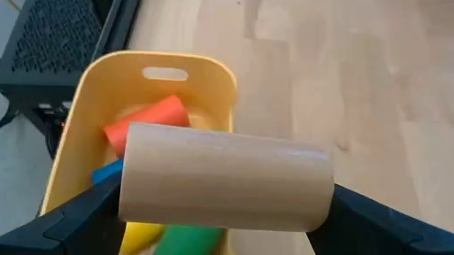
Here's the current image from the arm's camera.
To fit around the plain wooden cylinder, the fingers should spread twenty-eight millimetres.
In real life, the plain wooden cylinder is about sixty-two millimetres long.
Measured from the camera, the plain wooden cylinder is seventy-nine millimetres away.
